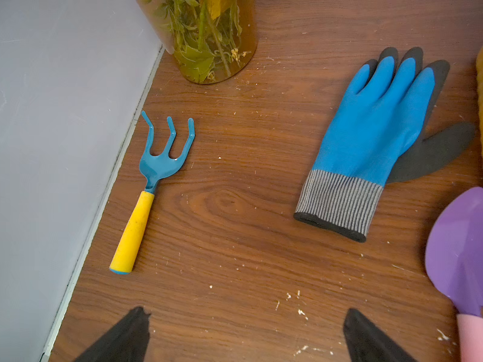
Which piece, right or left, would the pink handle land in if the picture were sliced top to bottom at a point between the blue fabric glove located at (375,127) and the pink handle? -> Right.
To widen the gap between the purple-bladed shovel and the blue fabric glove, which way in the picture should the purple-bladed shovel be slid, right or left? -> Right.
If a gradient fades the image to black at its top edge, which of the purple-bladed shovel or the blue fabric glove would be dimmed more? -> The blue fabric glove.
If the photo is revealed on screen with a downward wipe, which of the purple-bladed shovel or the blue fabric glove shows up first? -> The blue fabric glove.
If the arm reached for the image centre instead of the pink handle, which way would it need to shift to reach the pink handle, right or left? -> Right.
